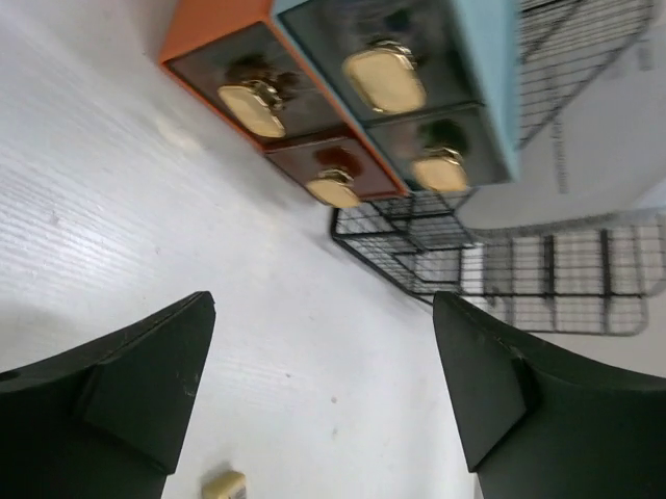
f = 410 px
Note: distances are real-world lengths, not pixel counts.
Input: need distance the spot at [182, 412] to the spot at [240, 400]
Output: The distance is about 13.8 centimetres.
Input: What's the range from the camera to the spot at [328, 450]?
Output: Its depth is about 33.0 centimetres.
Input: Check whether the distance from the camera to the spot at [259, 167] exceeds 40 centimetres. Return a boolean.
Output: false
